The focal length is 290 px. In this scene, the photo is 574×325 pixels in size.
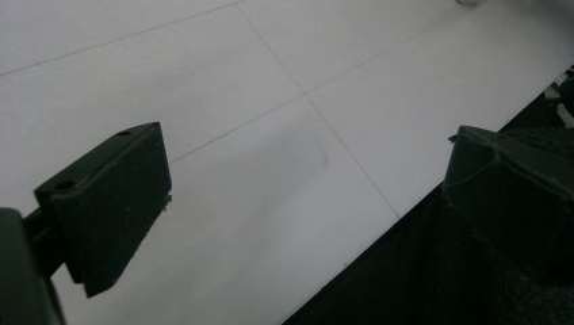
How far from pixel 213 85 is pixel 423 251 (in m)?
0.175

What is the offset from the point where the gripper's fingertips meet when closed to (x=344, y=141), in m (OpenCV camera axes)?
(0.035, -0.010, 0.096)

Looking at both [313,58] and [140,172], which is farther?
[313,58]

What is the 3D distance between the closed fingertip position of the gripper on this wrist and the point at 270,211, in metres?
0.075

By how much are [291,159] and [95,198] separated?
0.135 meters

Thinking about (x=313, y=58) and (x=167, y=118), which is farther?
(x=313, y=58)

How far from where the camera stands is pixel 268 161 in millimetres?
185

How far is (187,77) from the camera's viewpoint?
193 millimetres

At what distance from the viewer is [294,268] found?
0.165 meters

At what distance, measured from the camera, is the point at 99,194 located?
0.208ft

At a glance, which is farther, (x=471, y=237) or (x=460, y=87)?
(x=460, y=87)

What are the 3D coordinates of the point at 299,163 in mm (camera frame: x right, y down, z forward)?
(8, 0, 190)

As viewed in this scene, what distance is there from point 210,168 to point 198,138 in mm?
21

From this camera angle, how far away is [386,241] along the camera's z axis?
0.185 meters

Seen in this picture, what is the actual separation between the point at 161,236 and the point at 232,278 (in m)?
0.043

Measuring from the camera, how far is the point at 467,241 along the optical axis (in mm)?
188

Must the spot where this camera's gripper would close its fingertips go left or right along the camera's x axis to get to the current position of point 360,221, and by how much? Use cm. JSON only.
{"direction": "right", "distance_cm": 4.2}

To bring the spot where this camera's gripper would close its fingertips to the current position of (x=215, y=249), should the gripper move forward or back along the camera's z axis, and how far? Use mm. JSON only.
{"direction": "forward", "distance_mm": 51}

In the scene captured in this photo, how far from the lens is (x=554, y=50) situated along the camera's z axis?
0.308 metres

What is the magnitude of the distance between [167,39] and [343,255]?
182 millimetres

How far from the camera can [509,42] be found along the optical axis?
0.294 m

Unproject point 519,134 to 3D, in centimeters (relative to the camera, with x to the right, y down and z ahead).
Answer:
(19.5, -2.4, 24.5)

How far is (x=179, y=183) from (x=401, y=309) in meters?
0.150

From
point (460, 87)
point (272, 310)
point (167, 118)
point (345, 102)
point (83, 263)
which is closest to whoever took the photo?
point (83, 263)

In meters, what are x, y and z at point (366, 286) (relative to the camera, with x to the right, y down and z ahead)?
(0.046, 0.073, 0.172)

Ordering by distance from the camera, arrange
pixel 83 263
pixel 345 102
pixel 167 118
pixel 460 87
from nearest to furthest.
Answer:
pixel 83 263 → pixel 167 118 → pixel 345 102 → pixel 460 87

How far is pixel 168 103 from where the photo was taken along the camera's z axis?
183 mm
